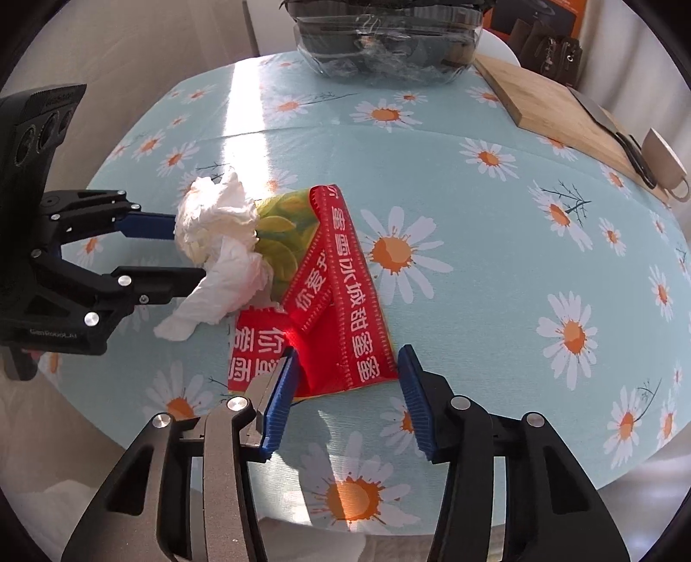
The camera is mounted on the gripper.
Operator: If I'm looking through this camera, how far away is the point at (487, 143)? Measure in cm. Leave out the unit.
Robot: 18.9
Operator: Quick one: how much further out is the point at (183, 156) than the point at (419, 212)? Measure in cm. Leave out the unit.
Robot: 5.5
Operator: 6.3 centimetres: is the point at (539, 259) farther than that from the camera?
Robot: yes
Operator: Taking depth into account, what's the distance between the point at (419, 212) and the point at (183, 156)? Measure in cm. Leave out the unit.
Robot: 24.0
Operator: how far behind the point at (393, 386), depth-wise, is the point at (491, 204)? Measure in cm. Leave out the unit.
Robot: 3.9
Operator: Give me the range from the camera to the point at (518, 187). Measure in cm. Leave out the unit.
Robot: 16.7
